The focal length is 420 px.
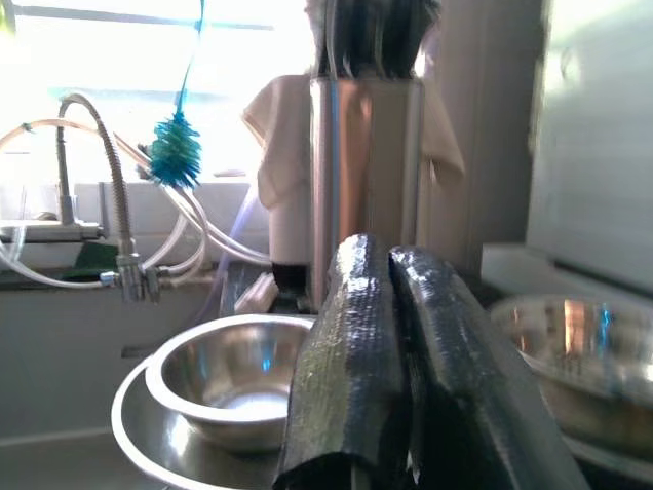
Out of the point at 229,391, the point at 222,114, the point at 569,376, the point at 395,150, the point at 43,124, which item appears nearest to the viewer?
the point at 569,376

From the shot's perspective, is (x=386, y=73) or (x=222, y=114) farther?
(x=222, y=114)

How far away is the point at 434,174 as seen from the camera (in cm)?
56.0

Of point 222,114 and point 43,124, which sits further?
point 222,114

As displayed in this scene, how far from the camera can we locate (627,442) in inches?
8.39

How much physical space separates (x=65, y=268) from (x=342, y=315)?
0.630 m

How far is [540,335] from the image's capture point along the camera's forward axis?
0.301 metres

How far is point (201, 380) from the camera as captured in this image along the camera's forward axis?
267 mm

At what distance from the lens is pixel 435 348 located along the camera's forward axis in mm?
61

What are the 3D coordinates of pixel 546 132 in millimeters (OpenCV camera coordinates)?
(283, -145, 525)

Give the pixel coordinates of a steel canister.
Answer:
(362, 173)

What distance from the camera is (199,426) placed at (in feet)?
0.697

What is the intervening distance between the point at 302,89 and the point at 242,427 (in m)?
0.378

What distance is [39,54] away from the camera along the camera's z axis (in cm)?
57.3

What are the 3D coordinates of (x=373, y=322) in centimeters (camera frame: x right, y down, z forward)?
(0.7, 1.2, 6.3)

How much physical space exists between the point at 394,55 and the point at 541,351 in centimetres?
29.6

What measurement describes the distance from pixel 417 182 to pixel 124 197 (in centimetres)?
31.5

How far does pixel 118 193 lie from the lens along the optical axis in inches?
17.46

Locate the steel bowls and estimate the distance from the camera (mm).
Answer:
[229, 383], 277 mm
